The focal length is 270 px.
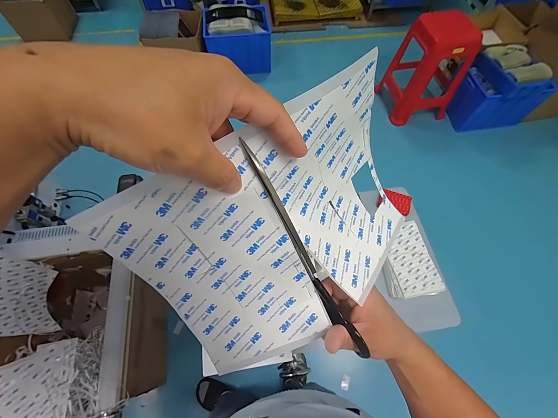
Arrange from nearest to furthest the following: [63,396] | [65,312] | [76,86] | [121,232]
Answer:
1. [76,86]
2. [121,232]
3. [63,396]
4. [65,312]

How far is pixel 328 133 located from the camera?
0.226 meters

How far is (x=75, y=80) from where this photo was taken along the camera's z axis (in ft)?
0.360

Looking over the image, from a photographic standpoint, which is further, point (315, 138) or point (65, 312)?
point (65, 312)

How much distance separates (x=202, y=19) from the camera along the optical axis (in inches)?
75.96

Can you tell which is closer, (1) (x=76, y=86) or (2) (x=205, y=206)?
(1) (x=76, y=86)

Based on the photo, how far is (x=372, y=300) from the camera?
28.1 cm

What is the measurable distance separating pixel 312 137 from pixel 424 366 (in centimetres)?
27.7

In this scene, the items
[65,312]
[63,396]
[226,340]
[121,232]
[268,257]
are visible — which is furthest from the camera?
[65,312]

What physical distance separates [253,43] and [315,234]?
2017 mm

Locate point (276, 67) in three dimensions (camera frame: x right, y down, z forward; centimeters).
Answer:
(-2.1, -113.9, 214.7)

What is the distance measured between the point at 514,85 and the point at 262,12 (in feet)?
5.389

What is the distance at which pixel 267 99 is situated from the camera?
6.45 inches

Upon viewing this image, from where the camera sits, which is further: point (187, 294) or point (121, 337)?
point (121, 337)

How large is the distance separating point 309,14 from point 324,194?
104.69 inches

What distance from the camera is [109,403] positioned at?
2.440ft

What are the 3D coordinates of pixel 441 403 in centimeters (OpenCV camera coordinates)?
(18.2, 21.8, 29.9)

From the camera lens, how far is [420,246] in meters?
0.869

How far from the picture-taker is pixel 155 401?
4.135 feet

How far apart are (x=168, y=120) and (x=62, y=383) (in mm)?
971

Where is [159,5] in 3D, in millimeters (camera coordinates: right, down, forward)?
(-928, -1582, 2080)

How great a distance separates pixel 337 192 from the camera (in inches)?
10.96

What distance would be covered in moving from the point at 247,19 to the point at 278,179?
2.131 metres
